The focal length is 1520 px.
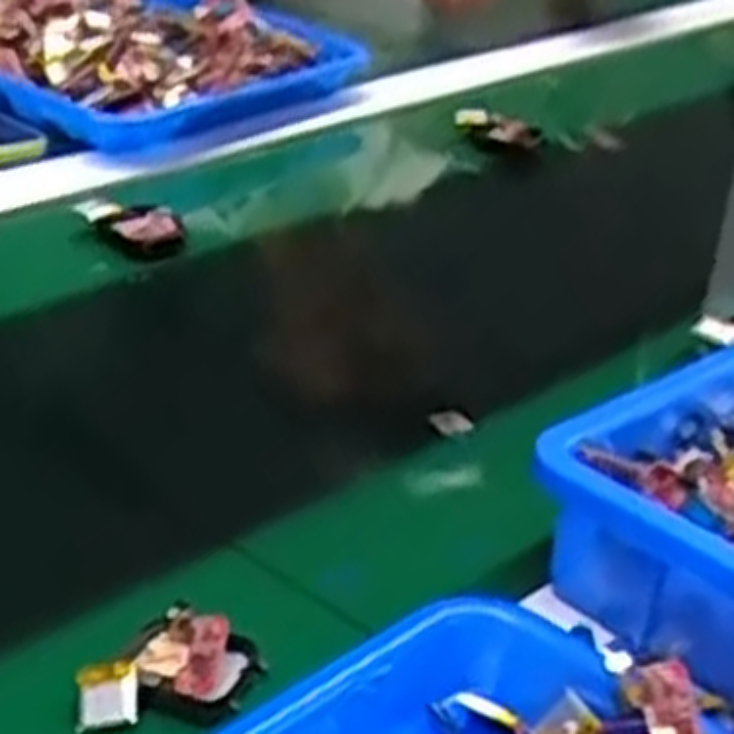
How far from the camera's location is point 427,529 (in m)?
1.25

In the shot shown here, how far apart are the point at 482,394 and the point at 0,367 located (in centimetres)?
154.9

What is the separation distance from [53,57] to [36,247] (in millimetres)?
190

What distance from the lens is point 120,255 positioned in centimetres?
78.8

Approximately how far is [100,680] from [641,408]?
23.3 cm

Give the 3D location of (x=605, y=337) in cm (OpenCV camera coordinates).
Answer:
(24.3, -3.0, 155.6)

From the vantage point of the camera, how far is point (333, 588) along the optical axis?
4.126 ft

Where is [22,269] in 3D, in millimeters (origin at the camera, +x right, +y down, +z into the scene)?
(-177, -50, 786)

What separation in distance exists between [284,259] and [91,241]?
676mm

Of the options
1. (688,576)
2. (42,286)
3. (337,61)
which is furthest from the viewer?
(337,61)

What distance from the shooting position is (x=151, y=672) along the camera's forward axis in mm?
497

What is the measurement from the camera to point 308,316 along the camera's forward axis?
1504 mm

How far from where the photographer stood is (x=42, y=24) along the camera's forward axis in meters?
0.97

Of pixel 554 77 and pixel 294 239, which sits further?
pixel 294 239

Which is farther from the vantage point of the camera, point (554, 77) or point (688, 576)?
point (554, 77)

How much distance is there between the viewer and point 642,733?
46.0cm

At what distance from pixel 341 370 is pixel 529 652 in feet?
3.42

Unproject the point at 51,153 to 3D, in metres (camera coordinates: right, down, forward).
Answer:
(-0.184, -0.124, 0.899)

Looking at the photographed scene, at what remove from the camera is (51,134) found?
2.918 ft

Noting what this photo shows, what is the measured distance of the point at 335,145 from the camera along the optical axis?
1.02 m

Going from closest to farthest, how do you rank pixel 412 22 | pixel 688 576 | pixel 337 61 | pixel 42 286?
pixel 688 576 < pixel 42 286 < pixel 337 61 < pixel 412 22

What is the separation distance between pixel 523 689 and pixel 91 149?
0.50m

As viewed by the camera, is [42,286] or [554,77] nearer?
[42,286]
